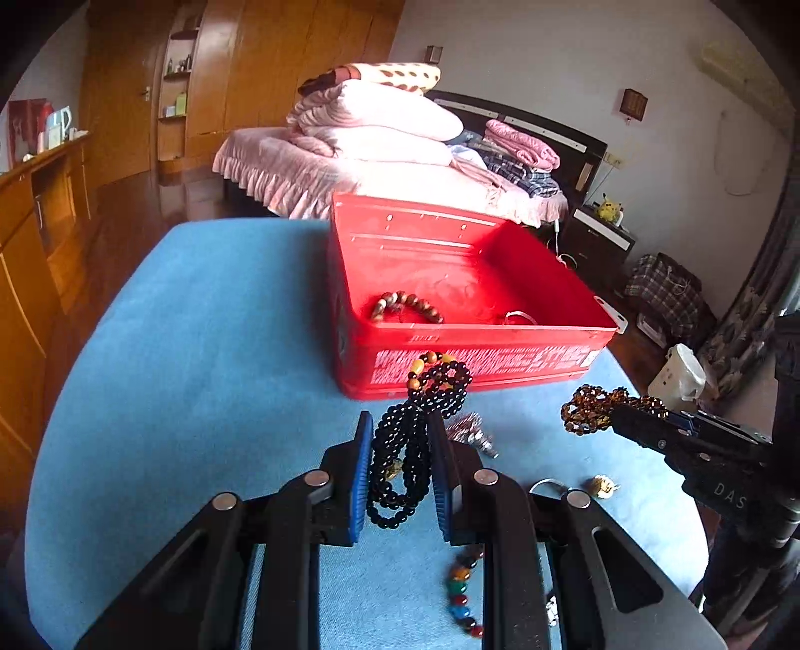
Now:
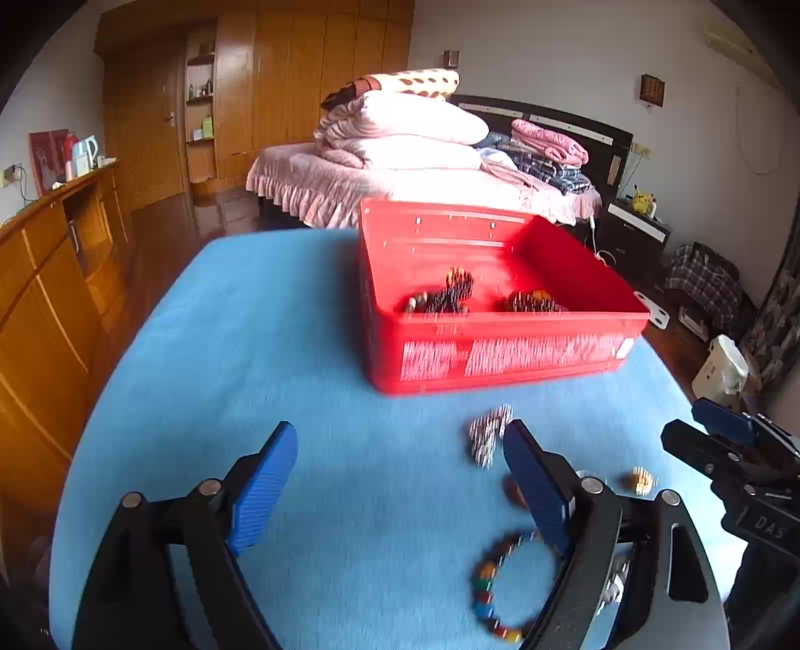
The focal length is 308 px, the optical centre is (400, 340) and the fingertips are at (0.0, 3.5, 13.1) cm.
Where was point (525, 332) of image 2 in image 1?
[497, 344]
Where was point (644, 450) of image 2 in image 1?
[606, 457]
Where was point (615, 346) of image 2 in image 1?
[581, 357]
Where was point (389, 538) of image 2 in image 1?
[363, 544]
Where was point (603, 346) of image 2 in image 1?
[569, 356]
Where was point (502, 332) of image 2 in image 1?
[475, 343]
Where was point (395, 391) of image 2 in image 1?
[365, 395]
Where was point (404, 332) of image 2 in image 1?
[379, 338]
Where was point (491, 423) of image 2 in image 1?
[461, 430]
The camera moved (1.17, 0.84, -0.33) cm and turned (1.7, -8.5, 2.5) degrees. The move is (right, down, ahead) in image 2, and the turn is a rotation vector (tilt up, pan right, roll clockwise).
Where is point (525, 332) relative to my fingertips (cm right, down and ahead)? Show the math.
Same point in image 1: (497, 344)
Lens distortion: too large to triangulate
Depth by eye: about 18.8 cm
Right of the camera: about 8.1 cm
Down from the camera: about -0.5 cm
Offset = (right, down, depth) - fingertips = (8.1, -0.5, 18.8) - (0.0, 3.5, 13.1) = (8.1, -4.0, 5.7) cm
Would closing now pinch that exact spot? no
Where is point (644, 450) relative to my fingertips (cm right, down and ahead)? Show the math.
Same point in image 1: (606, 457)
Lens distortion: too large to triangulate
Depth by eye: about 18.0 cm
Right of the camera: about 20.0 cm
Down from the camera: about 9.0 cm
Offset = (right, down, depth) - fingertips = (20.0, 9.0, 18.0) - (0.0, 3.5, 13.1) = (20.0, 5.5, 4.9) cm
Would closing now pinch that exact spot? no
